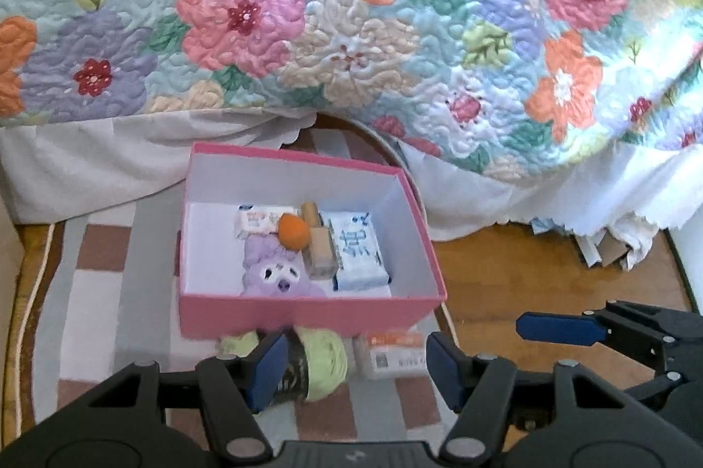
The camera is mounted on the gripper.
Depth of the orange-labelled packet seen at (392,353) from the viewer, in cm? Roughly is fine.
approx. 43 cm

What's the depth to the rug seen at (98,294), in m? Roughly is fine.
approx. 0.36 m

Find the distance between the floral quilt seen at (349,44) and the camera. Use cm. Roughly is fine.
approx. 36 cm

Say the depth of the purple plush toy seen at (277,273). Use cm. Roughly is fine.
approx. 42 cm

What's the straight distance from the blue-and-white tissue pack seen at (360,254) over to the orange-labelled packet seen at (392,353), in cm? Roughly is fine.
approx. 15 cm

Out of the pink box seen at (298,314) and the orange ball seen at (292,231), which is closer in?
the pink box

